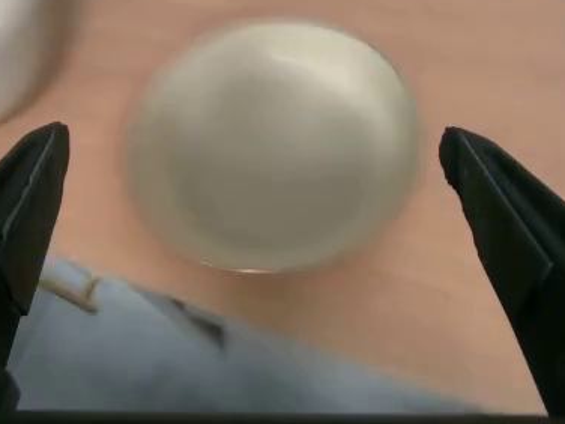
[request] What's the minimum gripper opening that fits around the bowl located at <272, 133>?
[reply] About 14.7 centimetres.
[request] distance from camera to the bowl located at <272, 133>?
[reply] About 25.1 centimetres.
